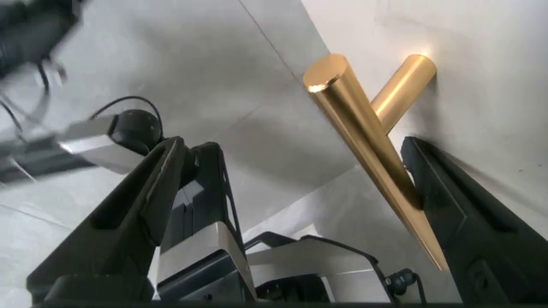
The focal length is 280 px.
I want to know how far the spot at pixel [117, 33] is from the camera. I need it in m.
0.535 metres.
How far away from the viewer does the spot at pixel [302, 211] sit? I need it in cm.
95.8 centimetres.
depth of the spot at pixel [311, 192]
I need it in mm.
956 millimetres.
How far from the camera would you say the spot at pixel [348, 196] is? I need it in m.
0.880 metres.
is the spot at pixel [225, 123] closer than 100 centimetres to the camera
Yep.
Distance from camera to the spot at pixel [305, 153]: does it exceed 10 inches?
Yep.
